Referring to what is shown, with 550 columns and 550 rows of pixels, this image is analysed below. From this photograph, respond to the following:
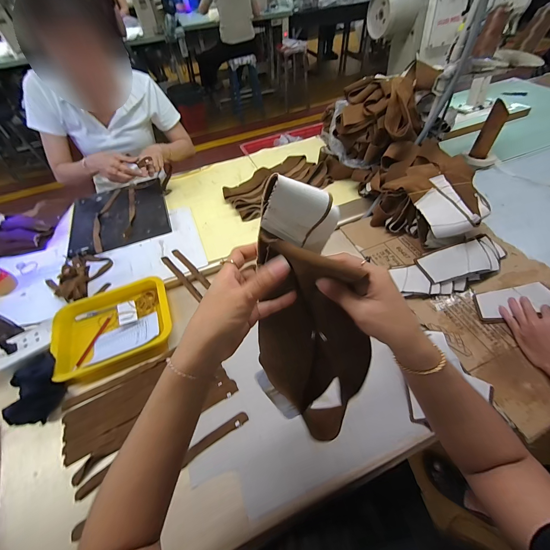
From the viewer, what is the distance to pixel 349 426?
506 mm

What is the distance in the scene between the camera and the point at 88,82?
0.765 meters

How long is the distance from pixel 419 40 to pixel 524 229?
660 millimetres

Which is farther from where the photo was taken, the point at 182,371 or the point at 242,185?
the point at 242,185

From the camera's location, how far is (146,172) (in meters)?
0.813

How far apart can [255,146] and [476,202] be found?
116.3 centimetres

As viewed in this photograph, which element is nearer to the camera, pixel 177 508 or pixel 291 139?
pixel 177 508

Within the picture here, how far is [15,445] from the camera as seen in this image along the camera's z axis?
19.74 inches

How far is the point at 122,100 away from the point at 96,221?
15.29 inches

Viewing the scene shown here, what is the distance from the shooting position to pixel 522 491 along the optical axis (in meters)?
0.270

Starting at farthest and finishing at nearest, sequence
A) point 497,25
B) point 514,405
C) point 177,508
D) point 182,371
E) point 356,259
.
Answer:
1. point 497,25
2. point 514,405
3. point 177,508
4. point 356,259
5. point 182,371

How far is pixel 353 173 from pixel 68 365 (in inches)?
36.52

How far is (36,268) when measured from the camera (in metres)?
0.768

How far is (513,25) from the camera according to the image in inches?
35.82

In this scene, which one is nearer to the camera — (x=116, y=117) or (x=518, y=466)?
(x=518, y=466)

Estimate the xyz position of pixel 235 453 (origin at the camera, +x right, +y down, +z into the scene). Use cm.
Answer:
(-7.1, 32.1, 48.1)

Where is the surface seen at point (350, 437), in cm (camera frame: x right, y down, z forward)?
(14.0, 30.4, 49.8)

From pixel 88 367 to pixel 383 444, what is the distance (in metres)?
0.607

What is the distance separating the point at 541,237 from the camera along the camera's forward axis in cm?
71.6

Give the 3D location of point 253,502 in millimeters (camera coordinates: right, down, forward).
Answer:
(-35, 382, 448)

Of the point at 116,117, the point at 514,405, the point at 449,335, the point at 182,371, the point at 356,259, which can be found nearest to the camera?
the point at 182,371

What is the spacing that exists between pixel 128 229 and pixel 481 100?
1413mm

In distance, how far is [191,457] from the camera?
46.6 cm
